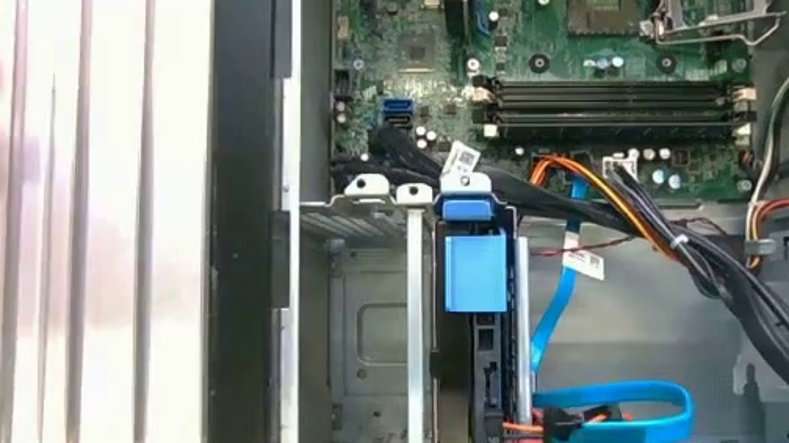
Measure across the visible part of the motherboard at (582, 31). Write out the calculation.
Real size ≈ 23.5 cm
Edges: (335, 31), (742, 31)
Size in the image = 742 - 335 = 407 px
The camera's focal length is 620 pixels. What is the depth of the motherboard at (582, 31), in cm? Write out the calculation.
Depth = focal length · real size / size in the image = 620 · 23.5 / 407 = 35.8 cm
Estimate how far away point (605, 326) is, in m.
0.373
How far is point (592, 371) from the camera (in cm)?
37.1
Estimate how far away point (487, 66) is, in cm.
36.3
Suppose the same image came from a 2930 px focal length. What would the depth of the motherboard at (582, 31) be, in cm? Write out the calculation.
Depth = focal length · real size / size in the image = 2930 · 23.5 / 407 = 169.2 cm
